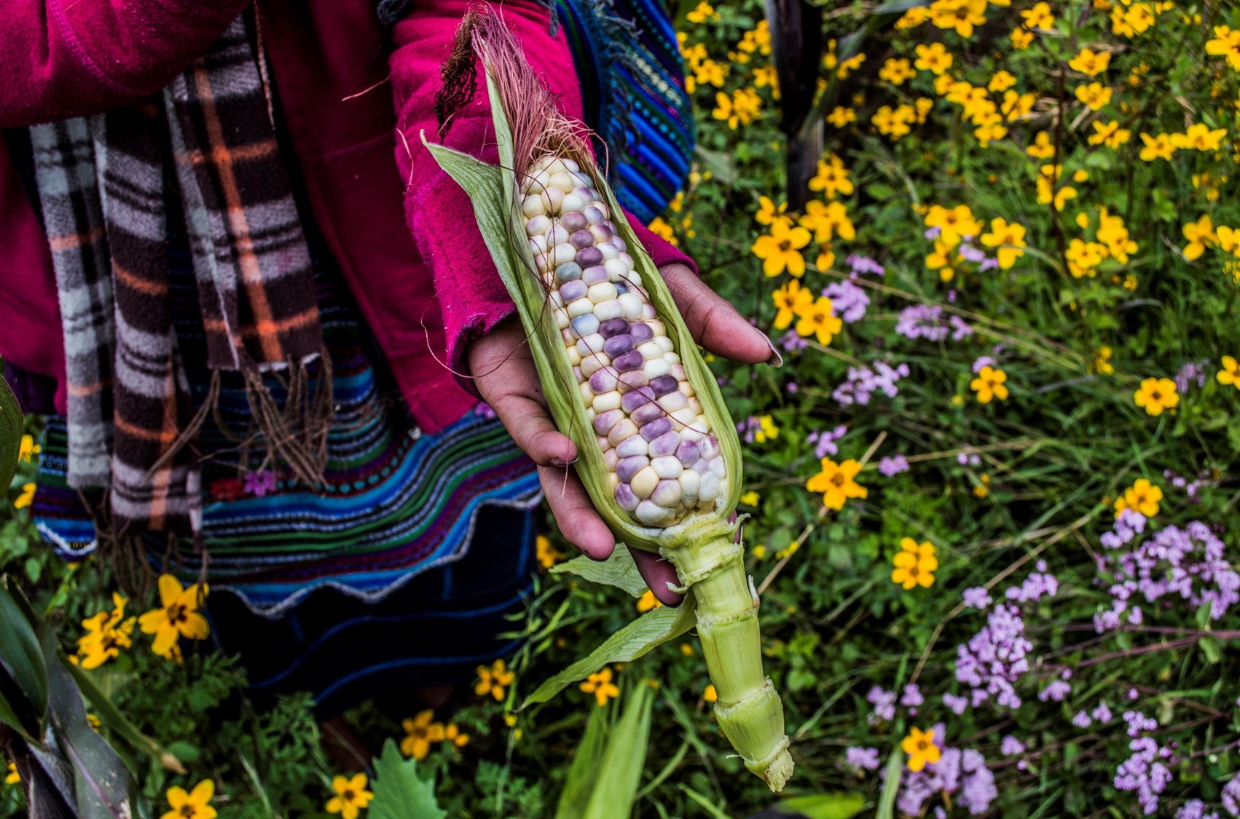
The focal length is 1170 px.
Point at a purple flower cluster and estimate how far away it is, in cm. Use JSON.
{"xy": [994, 658], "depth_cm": 73.1}
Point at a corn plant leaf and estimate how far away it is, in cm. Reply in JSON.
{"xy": [623, 647], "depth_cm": 50.0}
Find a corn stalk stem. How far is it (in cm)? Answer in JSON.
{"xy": [734, 653], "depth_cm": 46.8}
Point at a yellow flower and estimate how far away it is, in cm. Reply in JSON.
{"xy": [175, 616], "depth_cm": 70.3}
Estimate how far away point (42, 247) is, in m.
0.590
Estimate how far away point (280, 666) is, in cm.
78.2
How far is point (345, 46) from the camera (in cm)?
55.6
